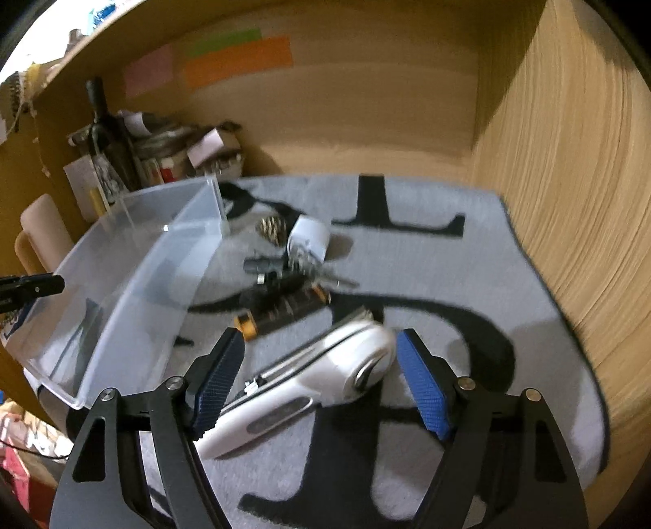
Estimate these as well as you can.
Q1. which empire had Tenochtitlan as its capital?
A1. the Aztec Empire

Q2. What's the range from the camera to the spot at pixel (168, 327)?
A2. I'd say 17.6 cm.

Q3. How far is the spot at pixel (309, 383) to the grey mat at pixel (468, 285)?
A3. Just about 17.8 cm.

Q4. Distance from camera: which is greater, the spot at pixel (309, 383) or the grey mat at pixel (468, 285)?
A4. Looks like the grey mat.

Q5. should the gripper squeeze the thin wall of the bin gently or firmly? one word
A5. Gently

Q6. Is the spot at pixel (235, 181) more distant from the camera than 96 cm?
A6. no

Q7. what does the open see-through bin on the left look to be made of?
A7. It looks like clear, rigid plastic.

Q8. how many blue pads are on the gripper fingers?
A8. two, one per finger

